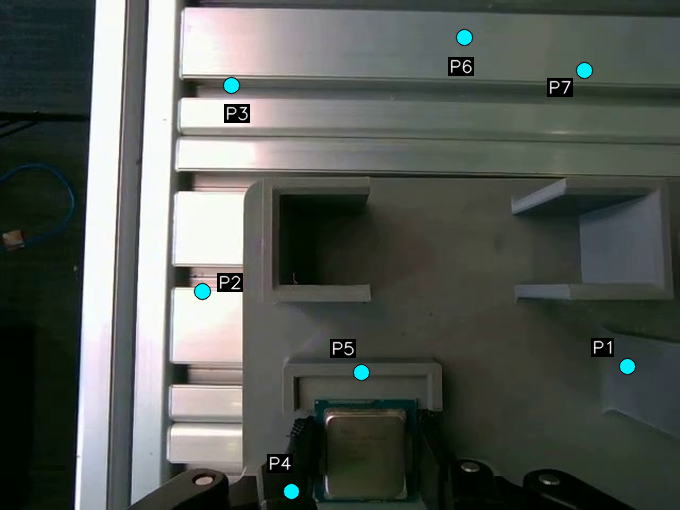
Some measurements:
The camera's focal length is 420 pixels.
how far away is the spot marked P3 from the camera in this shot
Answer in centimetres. 18.1
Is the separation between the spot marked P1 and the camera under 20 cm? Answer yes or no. yes
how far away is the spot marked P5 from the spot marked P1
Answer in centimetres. 9.8
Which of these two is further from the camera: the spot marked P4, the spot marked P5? spot marked P5
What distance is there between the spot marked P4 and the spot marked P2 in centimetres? 9.9
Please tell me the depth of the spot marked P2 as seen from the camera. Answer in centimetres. 17.3
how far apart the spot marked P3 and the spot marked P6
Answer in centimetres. 10.3
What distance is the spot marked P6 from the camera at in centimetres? 17.9
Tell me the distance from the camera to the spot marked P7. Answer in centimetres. 17.9
